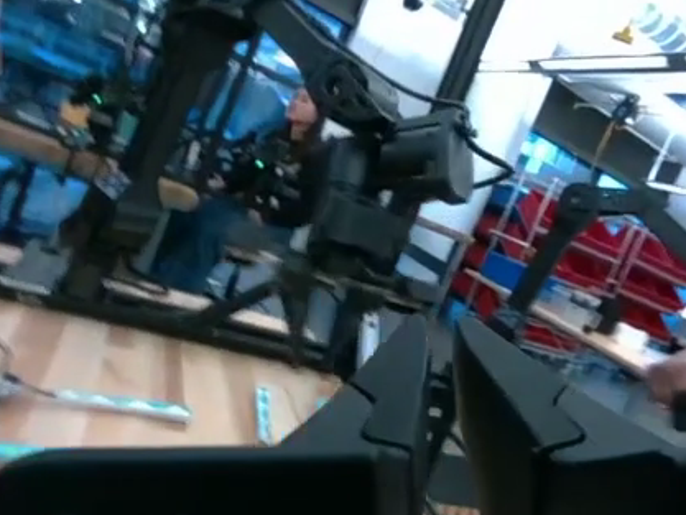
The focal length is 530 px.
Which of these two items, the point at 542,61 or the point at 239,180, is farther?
the point at 542,61

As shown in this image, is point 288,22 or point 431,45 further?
point 431,45

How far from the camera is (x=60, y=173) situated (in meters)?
1.776

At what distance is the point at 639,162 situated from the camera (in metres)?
4.833

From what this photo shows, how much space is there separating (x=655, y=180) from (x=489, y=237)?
5.908 feet

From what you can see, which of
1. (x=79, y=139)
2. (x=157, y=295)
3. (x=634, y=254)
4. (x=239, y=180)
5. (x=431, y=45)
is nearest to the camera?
(x=157, y=295)

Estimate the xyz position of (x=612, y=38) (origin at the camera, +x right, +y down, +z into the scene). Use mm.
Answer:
(1963, -1593, 3666)

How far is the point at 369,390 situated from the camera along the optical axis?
0.240ft

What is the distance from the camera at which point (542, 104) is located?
4723 millimetres

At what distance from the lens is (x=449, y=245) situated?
462.4 cm

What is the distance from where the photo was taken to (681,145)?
4.443 metres

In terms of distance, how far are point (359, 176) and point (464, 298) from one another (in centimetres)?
442.4

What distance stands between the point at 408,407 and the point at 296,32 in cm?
51.5

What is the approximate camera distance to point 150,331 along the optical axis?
0.695m

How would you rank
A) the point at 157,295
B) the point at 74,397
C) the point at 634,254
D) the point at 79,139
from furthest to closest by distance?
the point at 634,254 → the point at 79,139 → the point at 157,295 → the point at 74,397

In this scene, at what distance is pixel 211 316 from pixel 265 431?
221 millimetres

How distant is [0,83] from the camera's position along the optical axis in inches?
137.47

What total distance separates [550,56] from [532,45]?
0.175 metres

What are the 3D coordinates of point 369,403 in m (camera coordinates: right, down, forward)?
(0.004, 0.019, 0.069)

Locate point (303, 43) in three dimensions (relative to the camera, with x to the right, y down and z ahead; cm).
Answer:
(-3.7, -20.5, 51.2)

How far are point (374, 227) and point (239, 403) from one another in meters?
0.293

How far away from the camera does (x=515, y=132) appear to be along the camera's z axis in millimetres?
4739

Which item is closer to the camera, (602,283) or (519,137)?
(602,283)
